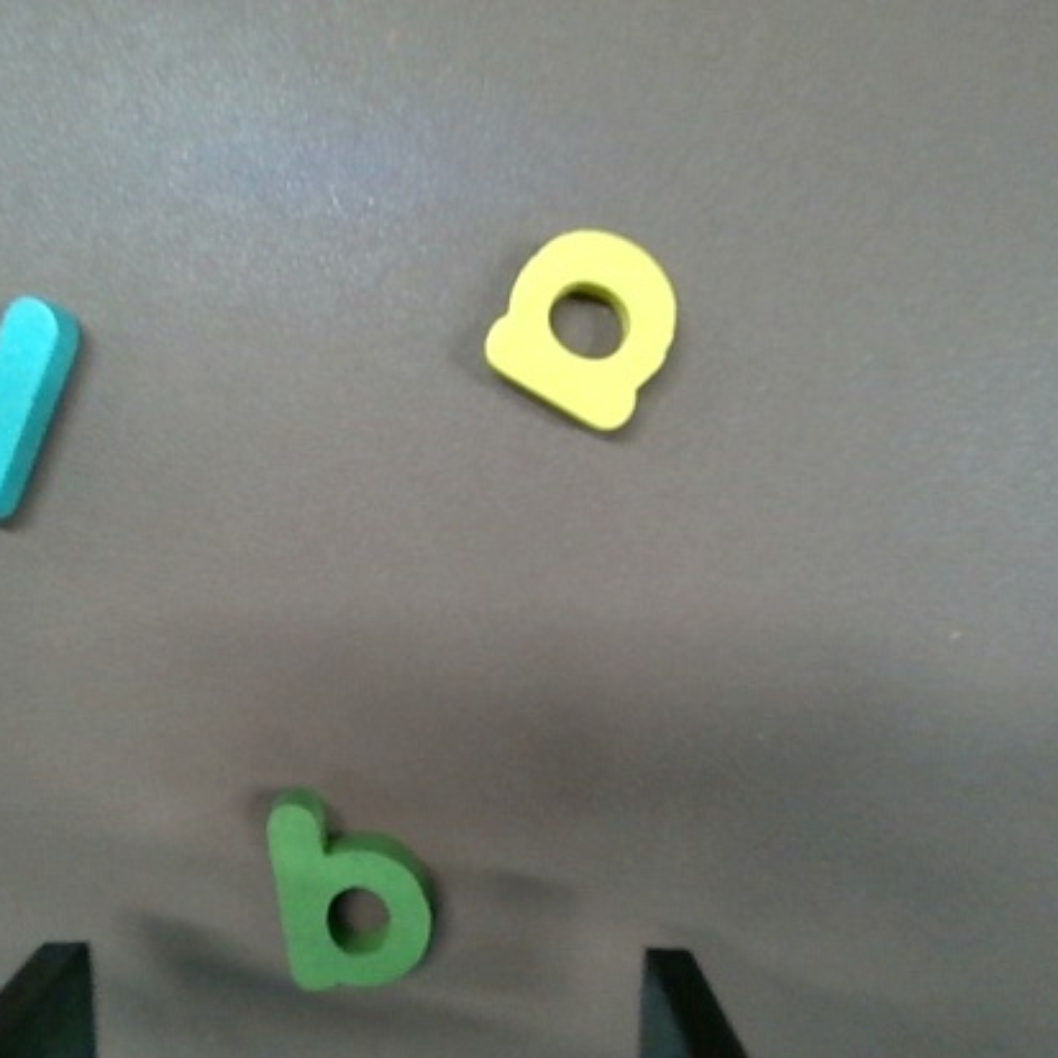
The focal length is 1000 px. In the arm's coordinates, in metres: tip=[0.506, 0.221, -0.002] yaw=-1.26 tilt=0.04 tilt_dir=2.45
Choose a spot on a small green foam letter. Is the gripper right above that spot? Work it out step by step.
Small green foam letter: pixel (318, 869)
Where the gripper would land: (376, 979)
Gap right in the picture: about -0.008 m
Gap up in the picture: about 0.020 m
Picture right, in the arm's axes = (cos(yaw), sin(yaw)) = (cos(-1.26), sin(-1.26)) = (0.306, -0.952)
Picture up, in the arm's axes = (-sin(yaw), cos(yaw)) = (0.952, 0.306)
Move = gap right * picture right + gap up * picture up = -0.008 * (0.306, -0.952) + 0.020 * (0.952, 0.306) = (0.017, 0.014) m
Target = tip + move = (0.506, 0.221) + (0.017, 0.014) = (0.523, 0.235) m
Distance to move = sqrt(0.017^2 + 0.014^2) = 0.022 m
Lined up (within 0.02 m)? 0.022 >= 0.02, so no
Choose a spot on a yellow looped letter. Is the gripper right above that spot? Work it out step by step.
Yellow looped letter: pixel (603, 267)
Where the gripper would land: (376, 979)
Gap right in the picture: about 0.036 m
Gap up in the picture: about 0.112 m
Picture right, in the arm's axes = (cos(yaw), sin(yaw)) = (cos(-1.26), sin(-1.26)) = (0.306, -0.952)
Picture up, in the arm's axes = (-sin(yaw), cos(yaw)) = (0.952, 0.306)
Move = gap right * picture right + gap up * picture up = 0.036 * (0.306, -0.952) + 0.112 * (0.952, 0.306) = (0.118, 0.000) m
Target = tip + move = (0.506, 0.221) + (0.118, 0.000) = (0.624, 0.221) m
Distance to move = sqrt(0.118^2 + 0.000^2) = 0.118 m
Lined up (within 0.02 m)? 0.118 >= 0.02, so no
